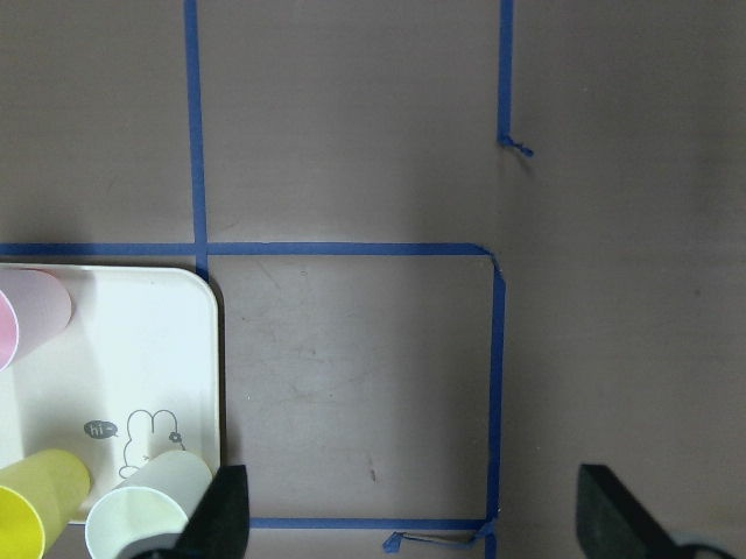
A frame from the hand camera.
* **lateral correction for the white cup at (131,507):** left
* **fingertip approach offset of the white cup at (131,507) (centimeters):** 24.8
